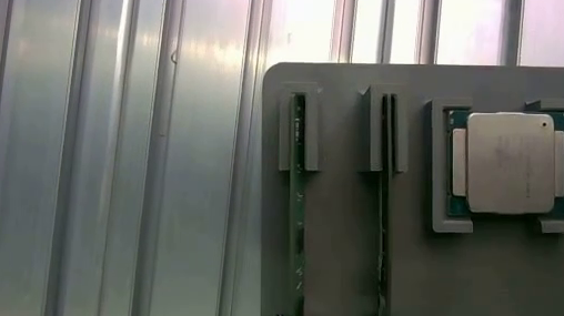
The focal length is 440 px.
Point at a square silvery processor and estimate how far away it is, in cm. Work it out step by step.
Location: (509, 145)
Endpoints: (510, 113), (510, 213)
Size in the image = 213 - 113 = 100 px
True size ≈ 4.2 cm
Distance = focal length * true size / size in the image = 440 * 4.2 / 100 = 18.5 cm
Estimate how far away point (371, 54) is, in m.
0.20
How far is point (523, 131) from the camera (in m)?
0.18
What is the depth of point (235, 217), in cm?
19.9
